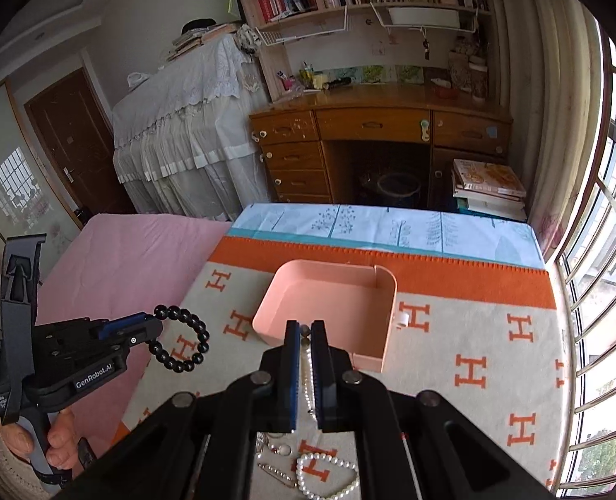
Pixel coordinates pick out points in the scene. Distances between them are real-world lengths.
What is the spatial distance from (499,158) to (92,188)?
3.673m

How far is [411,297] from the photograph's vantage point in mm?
346

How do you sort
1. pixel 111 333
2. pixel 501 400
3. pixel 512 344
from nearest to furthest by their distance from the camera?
pixel 111 333
pixel 501 400
pixel 512 344

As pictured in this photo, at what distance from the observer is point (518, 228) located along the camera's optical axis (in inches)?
14.80

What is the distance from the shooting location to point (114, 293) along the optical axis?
711 mm

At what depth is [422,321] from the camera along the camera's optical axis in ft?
1.033

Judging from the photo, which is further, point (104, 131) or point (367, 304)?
point (104, 131)

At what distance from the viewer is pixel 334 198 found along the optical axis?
133.6 centimetres

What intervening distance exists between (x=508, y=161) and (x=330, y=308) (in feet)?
3.197

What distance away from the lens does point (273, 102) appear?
1.213 metres

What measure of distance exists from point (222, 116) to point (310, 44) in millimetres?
698

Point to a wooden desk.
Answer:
(378,142)

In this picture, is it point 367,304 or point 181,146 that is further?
point 181,146

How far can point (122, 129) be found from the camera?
1521 mm

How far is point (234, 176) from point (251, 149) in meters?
0.174

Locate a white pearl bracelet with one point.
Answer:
(328, 479)

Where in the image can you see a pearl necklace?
(308, 380)

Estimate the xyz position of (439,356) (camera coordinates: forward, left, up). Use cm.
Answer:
(27.4, -17.0, -13.5)

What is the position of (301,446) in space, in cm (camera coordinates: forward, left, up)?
(23.4, 0.7, -23.3)

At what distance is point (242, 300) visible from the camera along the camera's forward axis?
412mm
